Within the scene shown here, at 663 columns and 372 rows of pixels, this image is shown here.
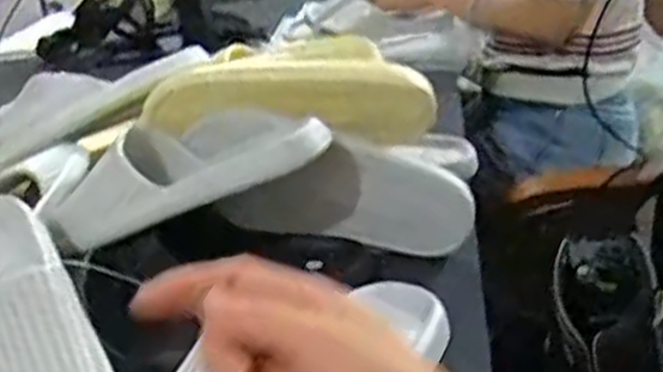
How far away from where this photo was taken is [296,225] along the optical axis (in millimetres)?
738

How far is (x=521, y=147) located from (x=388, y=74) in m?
0.792

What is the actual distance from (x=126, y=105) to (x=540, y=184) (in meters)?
0.599

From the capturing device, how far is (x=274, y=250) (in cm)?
73.9

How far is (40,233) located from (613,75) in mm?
1069

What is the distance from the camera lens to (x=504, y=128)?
4.804 feet

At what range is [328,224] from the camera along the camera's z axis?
73.4 centimetres

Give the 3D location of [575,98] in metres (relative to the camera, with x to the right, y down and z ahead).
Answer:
(0.406, -0.145, 1.409)

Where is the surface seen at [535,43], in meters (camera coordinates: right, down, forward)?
(0.354, -0.247, 1.473)

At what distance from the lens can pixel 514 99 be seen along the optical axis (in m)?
1.443

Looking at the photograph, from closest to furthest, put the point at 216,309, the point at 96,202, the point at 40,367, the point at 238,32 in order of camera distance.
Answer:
1. the point at 216,309
2. the point at 40,367
3. the point at 96,202
4. the point at 238,32

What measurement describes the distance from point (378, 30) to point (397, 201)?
0.748 meters

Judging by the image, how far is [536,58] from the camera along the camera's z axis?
1.448 metres

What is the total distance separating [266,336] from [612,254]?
0.850 metres

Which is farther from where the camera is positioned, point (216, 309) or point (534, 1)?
point (534, 1)

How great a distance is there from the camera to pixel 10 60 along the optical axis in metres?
1.834

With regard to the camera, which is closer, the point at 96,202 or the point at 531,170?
the point at 96,202

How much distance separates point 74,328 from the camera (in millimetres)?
548

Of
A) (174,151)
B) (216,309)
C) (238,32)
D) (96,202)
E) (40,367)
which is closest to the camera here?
(216,309)

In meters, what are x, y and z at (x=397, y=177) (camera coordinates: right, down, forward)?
(0.055, -0.007, 0.710)

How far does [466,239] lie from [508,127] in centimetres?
77.8

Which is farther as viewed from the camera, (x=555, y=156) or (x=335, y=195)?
(x=555, y=156)

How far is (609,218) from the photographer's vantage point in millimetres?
1193
